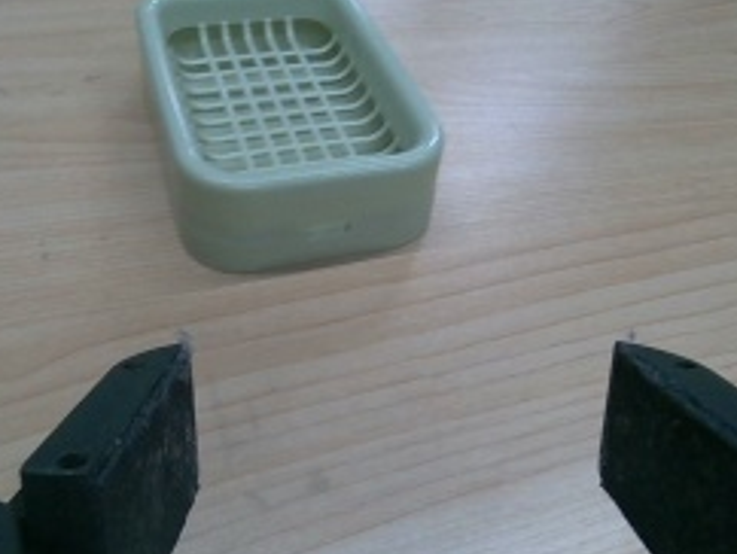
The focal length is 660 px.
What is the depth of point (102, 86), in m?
0.263
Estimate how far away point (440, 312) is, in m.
0.207
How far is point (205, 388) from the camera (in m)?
0.184
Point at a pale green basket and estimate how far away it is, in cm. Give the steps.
Location: (303, 138)
Edge pixels: (165, 139), (421, 96)
Span in the image = √((421 − 165)² + (139 − 96)²) = 260 px
Actual span ≈ 8.3 cm
Depth = focal length × actual span / span in the image = 660 × 8.3 / 260 = 21.1 cm
